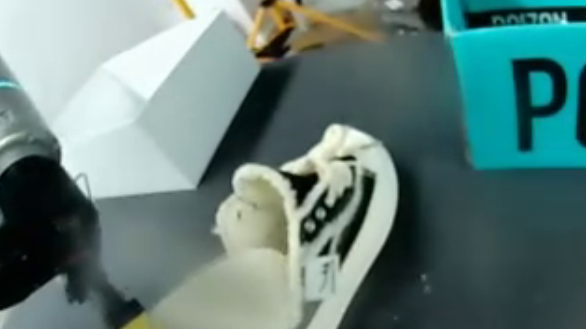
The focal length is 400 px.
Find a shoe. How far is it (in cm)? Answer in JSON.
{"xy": [321, 210], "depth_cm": 31.3}
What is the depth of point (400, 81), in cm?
49.0
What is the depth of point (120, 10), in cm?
168.2
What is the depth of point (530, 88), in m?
0.256
